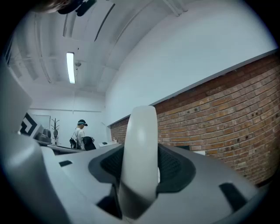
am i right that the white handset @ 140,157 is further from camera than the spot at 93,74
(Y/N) N.
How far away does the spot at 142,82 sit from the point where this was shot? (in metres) 1.04 m.
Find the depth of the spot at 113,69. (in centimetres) 197 cm.
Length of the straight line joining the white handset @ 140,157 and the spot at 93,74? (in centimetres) 302 cm.
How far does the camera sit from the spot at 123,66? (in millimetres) 1725 mm.
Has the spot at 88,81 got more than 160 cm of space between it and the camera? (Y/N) Y.
